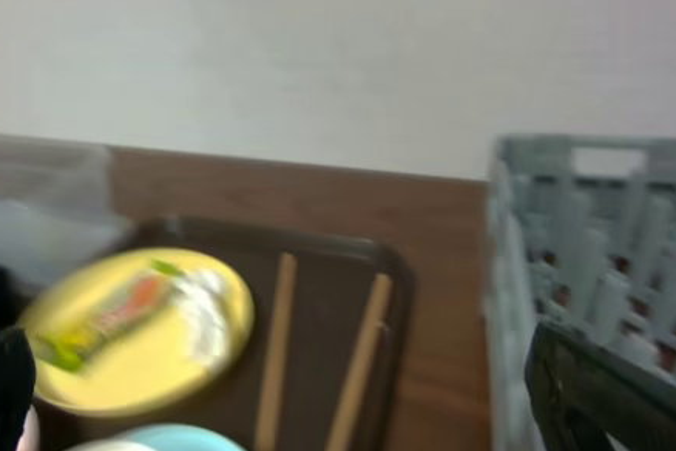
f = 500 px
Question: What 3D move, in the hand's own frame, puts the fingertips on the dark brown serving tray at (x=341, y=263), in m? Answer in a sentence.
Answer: The gripper should go 0.066 metres to the right, 0.193 metres down and 0.332 metres forward.

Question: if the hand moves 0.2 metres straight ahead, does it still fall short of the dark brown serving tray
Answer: yep

